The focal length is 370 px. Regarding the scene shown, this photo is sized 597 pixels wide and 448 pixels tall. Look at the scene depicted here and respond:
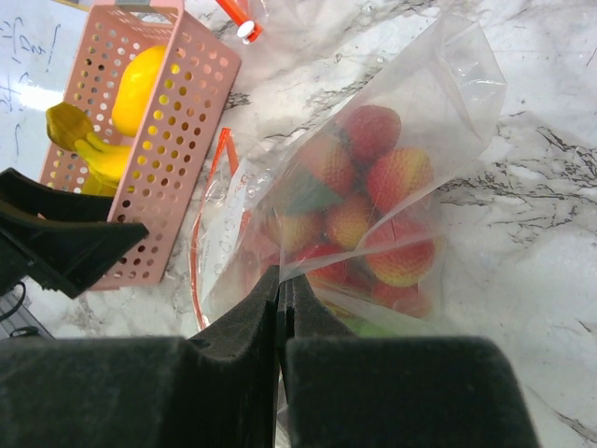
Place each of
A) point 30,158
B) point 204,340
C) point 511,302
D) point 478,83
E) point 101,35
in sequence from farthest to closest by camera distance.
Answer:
point 30,158, point 101,35, point 478,83, point 511,302, point 204,340

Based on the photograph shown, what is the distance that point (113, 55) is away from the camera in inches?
16.79

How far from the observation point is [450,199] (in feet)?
0.791

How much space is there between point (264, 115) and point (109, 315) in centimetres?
33.3

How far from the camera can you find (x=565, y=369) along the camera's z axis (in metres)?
0.194

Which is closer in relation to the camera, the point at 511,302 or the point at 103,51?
the point at 511,302

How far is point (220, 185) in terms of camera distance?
380 mm

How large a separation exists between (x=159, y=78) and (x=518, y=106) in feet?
0.920

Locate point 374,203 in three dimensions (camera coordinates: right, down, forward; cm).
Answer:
(4.1, -1.3, 20.4)

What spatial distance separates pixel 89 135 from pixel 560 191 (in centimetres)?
43.3

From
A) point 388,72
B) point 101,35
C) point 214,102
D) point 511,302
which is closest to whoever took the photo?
point 511,302

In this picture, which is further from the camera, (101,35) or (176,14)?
(101,35)

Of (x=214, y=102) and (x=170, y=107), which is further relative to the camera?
(x=214, y=102)

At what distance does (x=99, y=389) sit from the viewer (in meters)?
0.031

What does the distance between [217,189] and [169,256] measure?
9.9 cm

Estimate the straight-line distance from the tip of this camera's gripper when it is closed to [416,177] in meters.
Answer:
0.109

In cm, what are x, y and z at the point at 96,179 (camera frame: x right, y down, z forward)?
(-23.5, -5.3, 42.1)

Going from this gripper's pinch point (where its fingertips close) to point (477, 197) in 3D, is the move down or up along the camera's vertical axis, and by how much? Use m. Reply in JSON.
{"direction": "up", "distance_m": 0.036}

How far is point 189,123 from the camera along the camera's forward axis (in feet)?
1.191

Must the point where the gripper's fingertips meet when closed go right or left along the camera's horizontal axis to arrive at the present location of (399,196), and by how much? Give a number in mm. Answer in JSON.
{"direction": "right", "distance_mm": 63}

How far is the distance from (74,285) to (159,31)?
285 millimetres

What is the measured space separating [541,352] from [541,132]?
12.6 centimetres

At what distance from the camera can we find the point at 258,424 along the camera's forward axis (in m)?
0.068

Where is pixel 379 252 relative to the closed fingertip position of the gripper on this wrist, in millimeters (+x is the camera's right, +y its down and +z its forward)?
(50, -4, 52)

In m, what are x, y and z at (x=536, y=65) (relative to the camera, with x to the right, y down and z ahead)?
(0.144, -0.097, 0.221)

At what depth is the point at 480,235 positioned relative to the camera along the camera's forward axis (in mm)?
227

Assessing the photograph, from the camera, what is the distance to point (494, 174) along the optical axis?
22.7 cm
